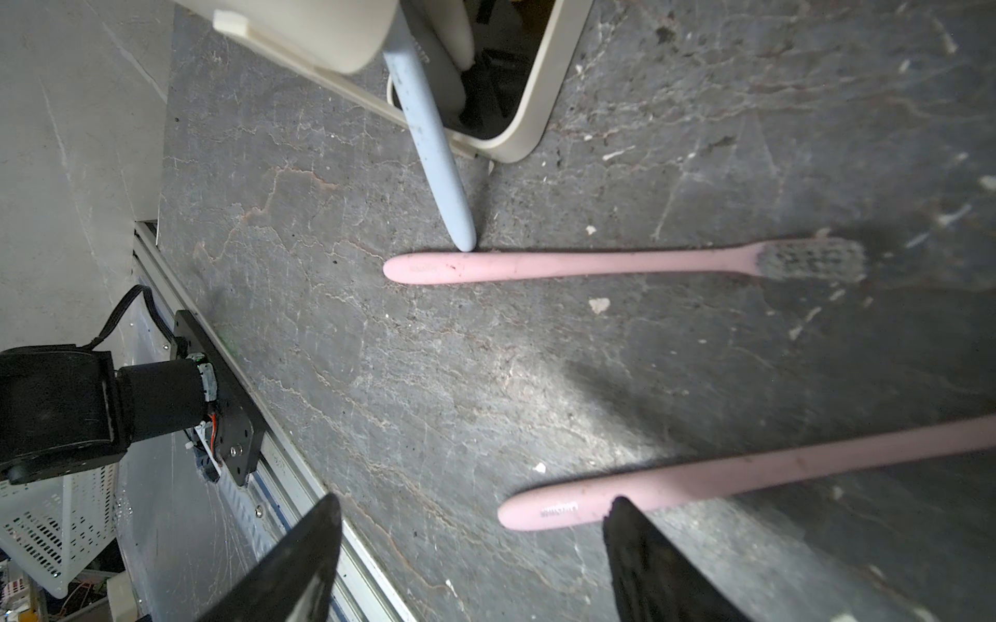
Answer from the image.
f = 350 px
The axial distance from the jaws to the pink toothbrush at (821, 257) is 0.033 meters.
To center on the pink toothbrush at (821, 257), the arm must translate right.
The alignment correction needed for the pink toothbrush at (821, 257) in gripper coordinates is 0.096 meters right and 0.057 meters up.
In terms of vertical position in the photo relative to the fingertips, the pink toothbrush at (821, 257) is further up.
